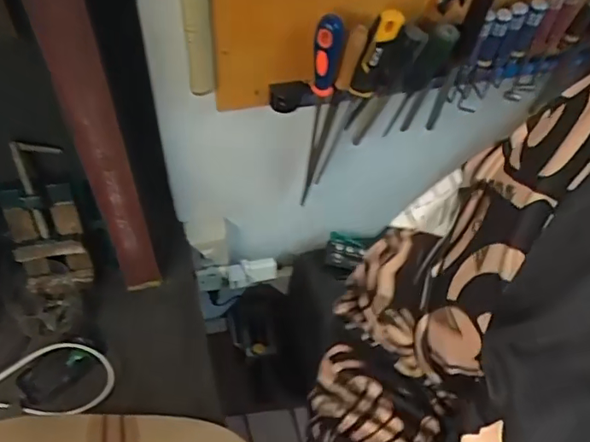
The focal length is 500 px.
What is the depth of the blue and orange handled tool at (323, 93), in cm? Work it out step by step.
Opposite edges: (327, 13), (306, 198)
Physical span parallel to the image plane ≈ 24.6 cm
Span in the image = √((327 − 306)² + (198 − 13)²) = 186 px
Distance from the camera = focal length × physical span / span in the image = 500 × 24.6 / 186 = 66.1 cm
